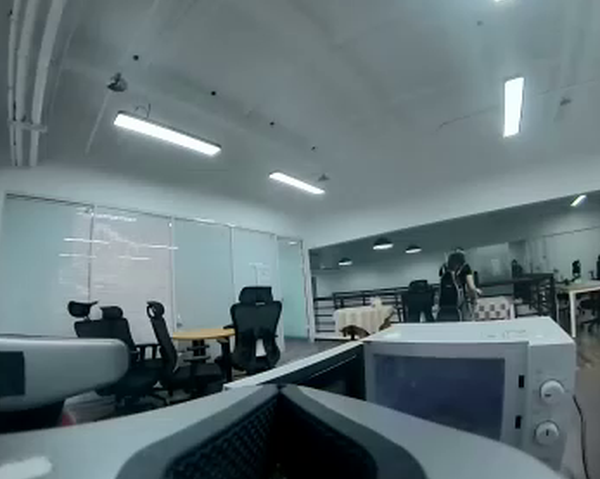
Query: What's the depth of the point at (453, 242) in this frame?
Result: 5.40m
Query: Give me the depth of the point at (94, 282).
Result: 2.69m
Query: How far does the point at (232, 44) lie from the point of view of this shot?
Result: 2.48m
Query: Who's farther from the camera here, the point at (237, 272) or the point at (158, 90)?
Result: The point at (237, 272)
